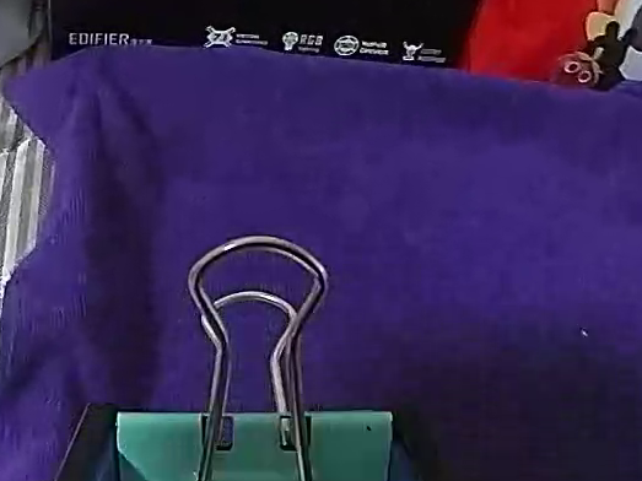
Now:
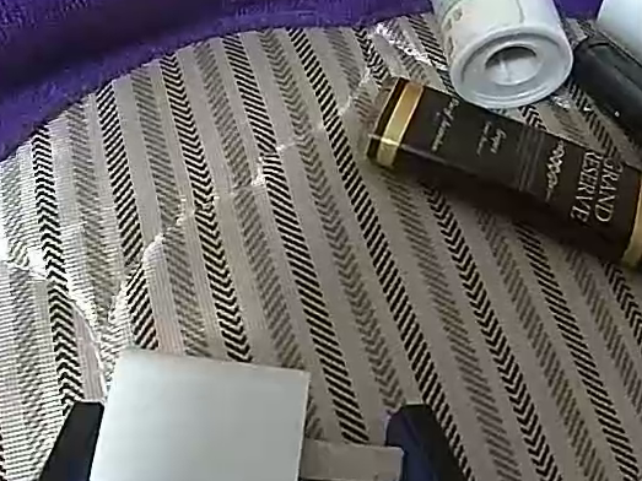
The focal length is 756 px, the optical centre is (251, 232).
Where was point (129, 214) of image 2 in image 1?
out of view
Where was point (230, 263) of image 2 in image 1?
out of view
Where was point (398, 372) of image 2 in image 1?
out of view
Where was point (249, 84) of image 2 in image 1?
out of view
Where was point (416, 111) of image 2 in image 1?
out of view
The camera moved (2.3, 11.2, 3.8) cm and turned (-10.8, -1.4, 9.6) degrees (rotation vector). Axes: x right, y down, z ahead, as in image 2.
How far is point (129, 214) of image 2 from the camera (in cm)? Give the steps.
Match in image 1: out of view, so can't triangulate
Estimated depth ≈ 15.0 cm
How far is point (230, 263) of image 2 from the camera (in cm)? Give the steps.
Match in image 1: out of view, so can't triangulate
Estimated depth ≈ 14.5 cm
